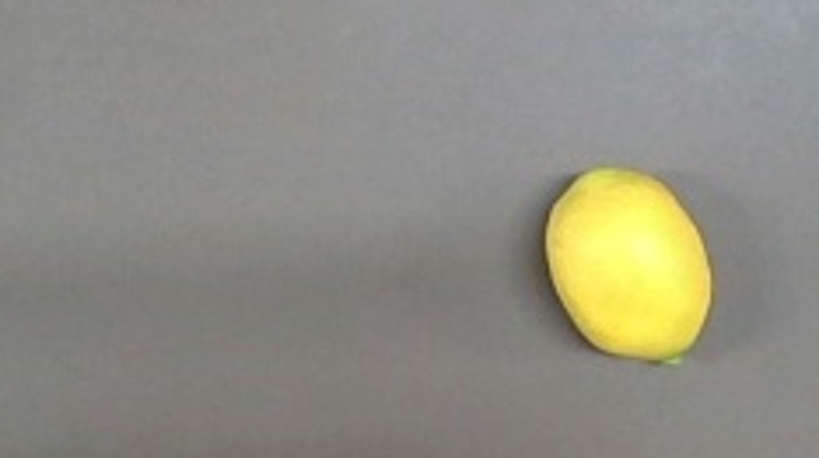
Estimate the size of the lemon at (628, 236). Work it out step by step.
Real span ≈ 7.6 cm
Edge pixels: (628, 169), (628, 354)
Span in the image = 354 - 169 = 185 px
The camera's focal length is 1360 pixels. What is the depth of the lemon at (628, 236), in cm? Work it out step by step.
Depth = focal length * real span / span in the image = 1360 * 7.6 / 185 = 55.9 cm
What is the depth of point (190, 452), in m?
0.611
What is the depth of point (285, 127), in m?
0.586
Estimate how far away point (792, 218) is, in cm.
59.1
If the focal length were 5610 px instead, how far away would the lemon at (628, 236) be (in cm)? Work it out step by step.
Depth = focal length * real span / span in the image = 5610 * 7.6 / 185 = 230.5 cm
